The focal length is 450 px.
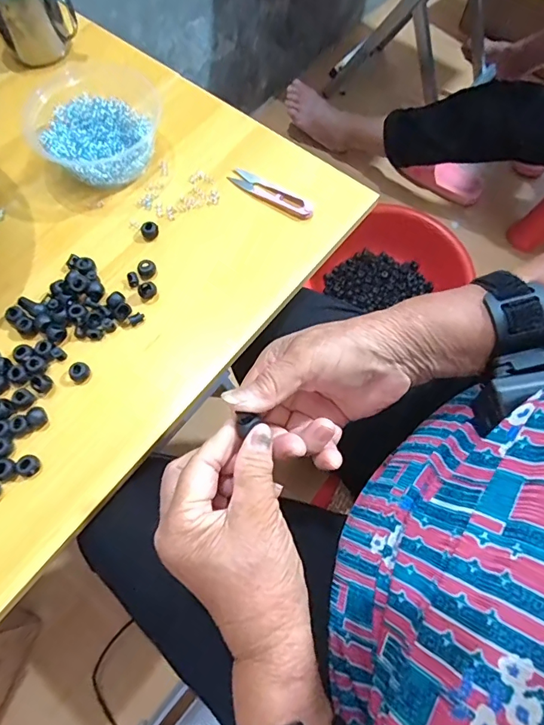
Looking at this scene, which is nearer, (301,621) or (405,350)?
(301,621)

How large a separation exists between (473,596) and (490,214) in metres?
1.144

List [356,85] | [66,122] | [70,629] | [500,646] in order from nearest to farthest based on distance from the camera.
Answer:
[500,646], [66,122], [70,629], [356,85]

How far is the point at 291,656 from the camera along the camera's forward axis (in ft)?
0.736

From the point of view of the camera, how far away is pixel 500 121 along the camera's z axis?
0.788 metres

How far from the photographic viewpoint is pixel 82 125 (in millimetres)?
474

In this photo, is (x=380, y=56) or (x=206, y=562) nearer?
(x=206, y=562)

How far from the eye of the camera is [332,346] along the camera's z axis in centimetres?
26.9

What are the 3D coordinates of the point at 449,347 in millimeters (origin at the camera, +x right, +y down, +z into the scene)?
(111, -9, 280)

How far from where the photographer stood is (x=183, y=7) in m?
0.854

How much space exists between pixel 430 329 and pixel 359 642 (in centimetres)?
19.5

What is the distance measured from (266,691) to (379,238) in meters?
0.917

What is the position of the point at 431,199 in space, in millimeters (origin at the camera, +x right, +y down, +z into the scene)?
(397, -406, 1124)

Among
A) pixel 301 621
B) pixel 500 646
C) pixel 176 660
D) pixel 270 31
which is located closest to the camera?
pixel 500 646

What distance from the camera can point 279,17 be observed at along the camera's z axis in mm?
1052

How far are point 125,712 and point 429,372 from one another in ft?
2.630

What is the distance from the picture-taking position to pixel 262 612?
0.228m

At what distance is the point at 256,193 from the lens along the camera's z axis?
19.16 inches

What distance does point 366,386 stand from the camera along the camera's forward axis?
290 mm

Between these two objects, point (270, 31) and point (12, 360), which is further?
point (270, 31)

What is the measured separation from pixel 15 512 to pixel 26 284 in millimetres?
216

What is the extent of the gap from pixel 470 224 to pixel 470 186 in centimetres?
11.5

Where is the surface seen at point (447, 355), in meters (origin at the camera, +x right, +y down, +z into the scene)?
(0.110, -0.005, 0.284)
